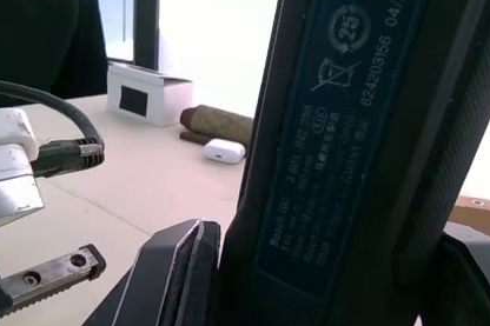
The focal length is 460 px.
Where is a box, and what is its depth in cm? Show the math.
Location: (153, 98)
Edge pixels: (141, 118), (154, 72)
Size in the image = √((154 - 141)² + (118 - 72)²) = 48 px
True size ≈ 7.6 cm
Distance = focal length × true size / size in the image = 460 × 7.6 / 48 = 72.8 cm
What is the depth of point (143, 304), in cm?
6.4
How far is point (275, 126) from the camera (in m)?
0.068
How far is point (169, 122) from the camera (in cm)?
72.0
